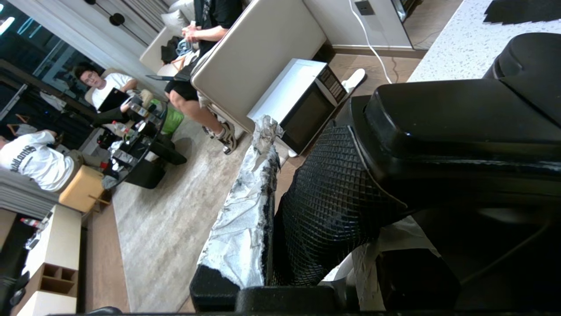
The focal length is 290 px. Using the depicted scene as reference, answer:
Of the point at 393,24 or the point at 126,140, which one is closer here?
the point at 393,24

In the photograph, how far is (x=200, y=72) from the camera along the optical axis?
63.95 inches

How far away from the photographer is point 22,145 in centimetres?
338.0

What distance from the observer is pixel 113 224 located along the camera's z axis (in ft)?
10.825

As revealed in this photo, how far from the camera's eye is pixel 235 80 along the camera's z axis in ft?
5.723

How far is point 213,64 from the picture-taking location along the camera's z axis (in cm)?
164.7

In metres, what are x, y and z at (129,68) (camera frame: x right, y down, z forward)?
(-2.208, -1.394, 4.105)

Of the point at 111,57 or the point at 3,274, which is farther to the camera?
the point at 111,57

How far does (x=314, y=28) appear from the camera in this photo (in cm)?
189.4

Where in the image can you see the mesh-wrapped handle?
[333,202]

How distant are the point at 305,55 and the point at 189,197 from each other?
1.486m

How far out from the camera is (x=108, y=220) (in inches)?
135.99

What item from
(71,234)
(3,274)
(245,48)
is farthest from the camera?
(71,234)

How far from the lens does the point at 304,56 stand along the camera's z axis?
1.934m

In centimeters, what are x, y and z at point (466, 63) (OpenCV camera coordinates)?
(22.9, -12.4, 34.7)

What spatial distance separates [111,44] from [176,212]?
9.543ft

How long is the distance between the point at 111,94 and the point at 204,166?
6.372ft

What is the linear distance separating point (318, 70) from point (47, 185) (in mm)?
3871
